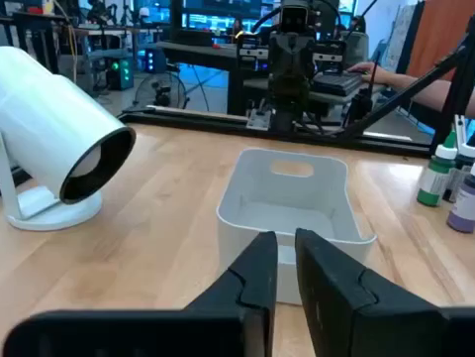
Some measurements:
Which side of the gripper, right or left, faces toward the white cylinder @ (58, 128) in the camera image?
Left
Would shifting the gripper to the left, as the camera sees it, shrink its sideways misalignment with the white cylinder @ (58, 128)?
Yes
